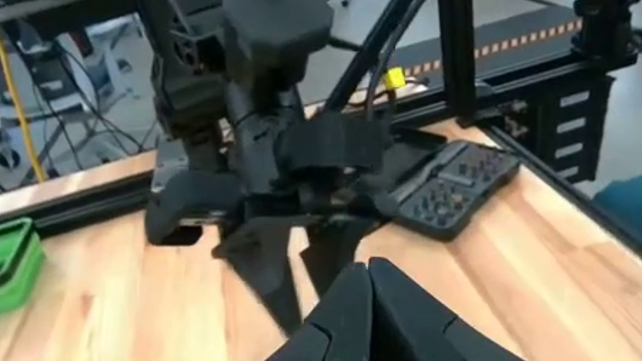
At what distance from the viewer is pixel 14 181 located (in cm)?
252.1

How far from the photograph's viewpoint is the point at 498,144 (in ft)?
1.940

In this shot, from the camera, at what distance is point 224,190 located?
0.894 ft

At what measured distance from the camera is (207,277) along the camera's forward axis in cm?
49.1

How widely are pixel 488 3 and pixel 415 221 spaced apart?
3.587m

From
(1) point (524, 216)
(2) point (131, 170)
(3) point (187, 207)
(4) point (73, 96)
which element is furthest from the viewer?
(4) point (73, 96)

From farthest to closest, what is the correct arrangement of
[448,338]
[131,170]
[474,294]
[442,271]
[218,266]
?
[131,170] > [218,266] > [442,271] > [474,294] > [448,338]

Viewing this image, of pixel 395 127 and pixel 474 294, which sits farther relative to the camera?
pixel 395 127

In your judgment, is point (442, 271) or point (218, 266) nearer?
point (442, 271)

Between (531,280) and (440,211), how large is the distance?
0.113m

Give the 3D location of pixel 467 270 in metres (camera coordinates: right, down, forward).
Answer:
(0.134, 0.083, 0.418)

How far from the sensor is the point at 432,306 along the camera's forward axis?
7.7 centimetres

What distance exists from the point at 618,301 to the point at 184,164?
0.550 meters

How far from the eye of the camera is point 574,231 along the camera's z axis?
42.8cm

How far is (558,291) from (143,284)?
412mm

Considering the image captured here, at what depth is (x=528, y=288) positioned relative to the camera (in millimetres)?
386

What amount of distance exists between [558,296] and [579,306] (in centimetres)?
1.7

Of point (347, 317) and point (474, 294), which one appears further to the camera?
point (474, 294)

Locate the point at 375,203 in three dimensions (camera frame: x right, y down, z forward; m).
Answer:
(0.040, 0.017, 0.335)

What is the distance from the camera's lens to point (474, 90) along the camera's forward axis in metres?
0.652

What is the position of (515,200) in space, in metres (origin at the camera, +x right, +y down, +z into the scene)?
(0.207, 0.021, 0.486)

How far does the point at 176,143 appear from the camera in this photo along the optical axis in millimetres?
738

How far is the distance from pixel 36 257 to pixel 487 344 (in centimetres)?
62.8
